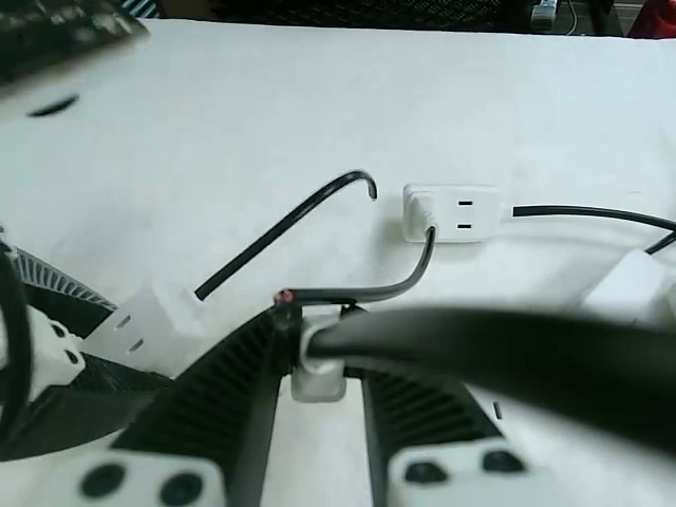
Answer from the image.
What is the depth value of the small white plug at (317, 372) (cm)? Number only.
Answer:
11.9
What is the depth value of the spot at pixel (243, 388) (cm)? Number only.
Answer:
9.8
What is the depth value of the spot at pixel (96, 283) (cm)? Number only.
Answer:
27.6
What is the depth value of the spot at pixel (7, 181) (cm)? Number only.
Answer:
33.4
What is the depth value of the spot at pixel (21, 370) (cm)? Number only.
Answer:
11.5
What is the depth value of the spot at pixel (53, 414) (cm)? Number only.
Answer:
12.6
